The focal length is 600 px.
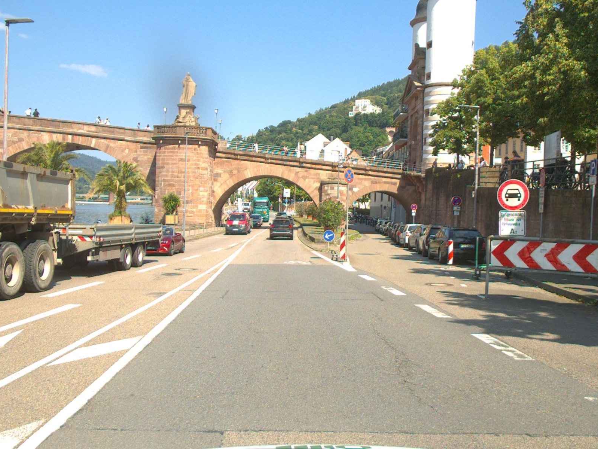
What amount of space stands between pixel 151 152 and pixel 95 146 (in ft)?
20.2

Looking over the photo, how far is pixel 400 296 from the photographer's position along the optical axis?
12.6 metres

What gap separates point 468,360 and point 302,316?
3.47 m

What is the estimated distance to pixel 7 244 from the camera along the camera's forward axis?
11.4 m

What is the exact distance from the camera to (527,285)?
51.2 ft

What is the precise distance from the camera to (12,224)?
38.5ft

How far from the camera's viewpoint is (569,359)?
7083 mm

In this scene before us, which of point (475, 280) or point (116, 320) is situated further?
point (475, 280)

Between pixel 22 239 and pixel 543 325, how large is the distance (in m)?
10.9

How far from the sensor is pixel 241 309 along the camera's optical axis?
10511 mm

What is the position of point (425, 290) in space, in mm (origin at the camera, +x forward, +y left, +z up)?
(13783, -2890, -1443)

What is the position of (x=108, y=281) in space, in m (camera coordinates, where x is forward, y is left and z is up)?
(14.94, 4.72, -1.36)

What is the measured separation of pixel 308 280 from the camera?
15626 mm

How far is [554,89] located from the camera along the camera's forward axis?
18.8m

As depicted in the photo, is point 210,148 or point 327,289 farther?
point 210,148

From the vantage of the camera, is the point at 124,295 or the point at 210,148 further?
the point at 210,148

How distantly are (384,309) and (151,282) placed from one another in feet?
22.3

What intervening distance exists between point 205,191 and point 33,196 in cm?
4863

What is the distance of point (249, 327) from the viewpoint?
8.71 m

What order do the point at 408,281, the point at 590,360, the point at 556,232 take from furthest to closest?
the point at 556,232, the point at 408,281, the point at 590,360

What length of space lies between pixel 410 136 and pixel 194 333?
64875 millimetres

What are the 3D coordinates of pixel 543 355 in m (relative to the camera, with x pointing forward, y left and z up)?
(7.14, -2.88, -1.46)

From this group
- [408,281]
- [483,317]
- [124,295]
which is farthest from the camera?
[408,281]
